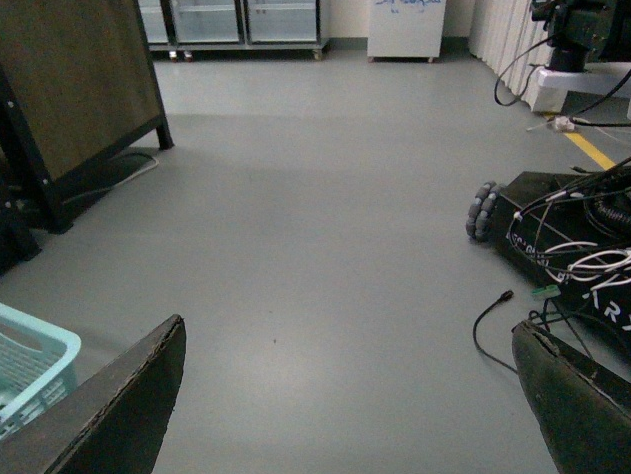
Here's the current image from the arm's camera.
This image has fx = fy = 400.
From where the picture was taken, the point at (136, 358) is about 3 in away.
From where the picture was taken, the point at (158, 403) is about 3 in away.
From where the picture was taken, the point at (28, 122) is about 41 in away.
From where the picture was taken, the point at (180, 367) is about 4 in away.
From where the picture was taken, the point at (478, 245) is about 42 in away.
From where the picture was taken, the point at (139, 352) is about 3 in away.
